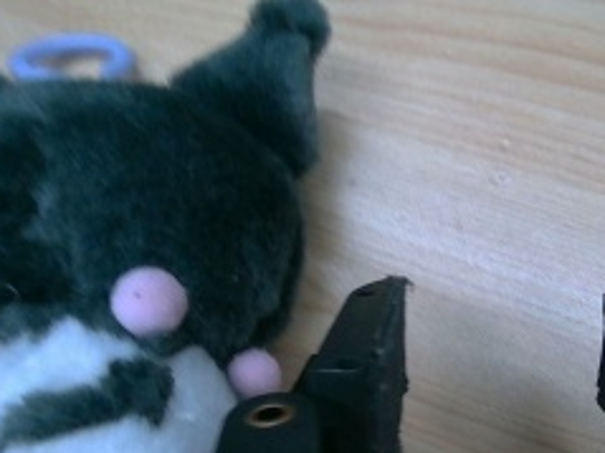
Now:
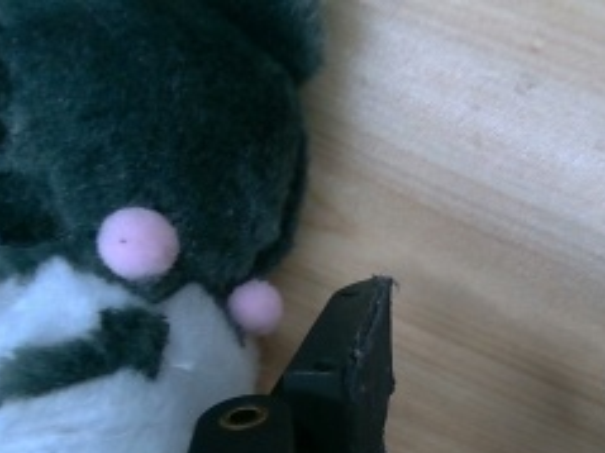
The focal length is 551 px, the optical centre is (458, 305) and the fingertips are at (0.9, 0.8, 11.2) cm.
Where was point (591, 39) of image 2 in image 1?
[550, 138]
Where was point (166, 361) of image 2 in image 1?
[171, 412]
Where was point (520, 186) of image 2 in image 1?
[499, 262]
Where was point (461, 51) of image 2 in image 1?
[439, 152]
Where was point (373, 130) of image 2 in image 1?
[362, 221]
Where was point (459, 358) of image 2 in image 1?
[451, 425]
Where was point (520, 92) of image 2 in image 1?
[493, 183]
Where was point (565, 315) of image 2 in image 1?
[550, 376]
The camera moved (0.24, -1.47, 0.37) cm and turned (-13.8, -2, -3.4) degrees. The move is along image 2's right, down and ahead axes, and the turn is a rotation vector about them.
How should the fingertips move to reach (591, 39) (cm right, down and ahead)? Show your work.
Same point in image 1: (550, 138)
Lens distortion: small
Without the rotation = (550, 138) rotated by (13.8, 2, 3.4) degrees = (597, -16)
Shift in y = -16 - 39 = -55 px
Pixels from centre = -16 - 305 = -321 px
Depth = (focal length · move down - pixels from centre · move ahead) / shift = (551 · (-1.47) - (-321) · 0.37) / (-55) = (-809.97 - (-118.77)) / (-55) = -691.2 / (-55) = 12.6 cm
Right of the camera = (x - centre x) · depth / focal length = (591 - 458) · 12.6 / 551 = 3.0 cm
Down from the camera = (y - centre y) · depth / focal length = (39 - 305) · 12.6 / 551 = -6.1 cm
From the fingertips = (right, down, depth) - fingertips = (3.0, -6.1, 12.6) - (0.9, 0.8, 11.2) = (2.1, -6.9, 1.4) cm
If I closed now, would that point be between the fingertips? no
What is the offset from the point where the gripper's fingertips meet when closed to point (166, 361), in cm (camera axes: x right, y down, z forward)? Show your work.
Same point in image 1: (171, 412)
Lens distortion: small
Without the rotation = (171, 412) rotated by (13.8, 2, 3.4) degrees = (197, 261)
Shift in y = 261 - 361 = -100 px
Pixels from centre = 261 - 305 = -44 px
Depth = (focal length · move down - pixels from centre · move ahead) / shift = (551 · (-1.47) - (-44) · 0.37) / (-100) = (-809.97 - (-16.28)) / (-100) = -793.69 / (-100) = 7.9 cm
Right of the camera = (x - centre x) · depth / focal length = (166 - 458) · 7.9 / 551 = -4.2 cm
Down from the camera = (y - centre y) · depth / focal length = (361 - 305) · 7.9 / 551 = 0.8 cm
From the fingertips = (right, down, depth) - fingertips = (-4.2, 0.8, 7.9) - (0.9, 0.8, 11.2) = (-5.1, 0.0, -3.3) cm
If I closed now, would that point be between the fingertips? no
